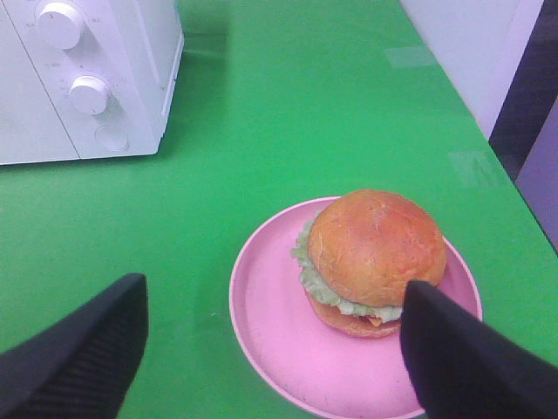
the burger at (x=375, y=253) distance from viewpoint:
302 mm
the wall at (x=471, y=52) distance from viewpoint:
567 mm
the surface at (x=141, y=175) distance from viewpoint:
523 mm
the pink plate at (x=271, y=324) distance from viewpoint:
377 mm
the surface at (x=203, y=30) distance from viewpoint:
742 mm
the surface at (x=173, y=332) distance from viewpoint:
385 mm
